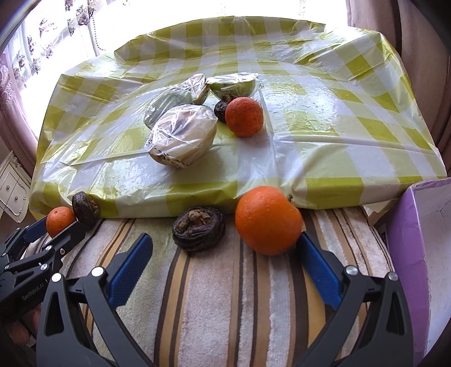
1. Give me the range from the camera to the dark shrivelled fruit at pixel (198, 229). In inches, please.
4.3 in
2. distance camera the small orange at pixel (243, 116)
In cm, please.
14.6 cm
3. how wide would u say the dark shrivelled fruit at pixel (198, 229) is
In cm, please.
3.6 cm
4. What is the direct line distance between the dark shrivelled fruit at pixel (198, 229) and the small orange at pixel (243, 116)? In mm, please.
102 mm
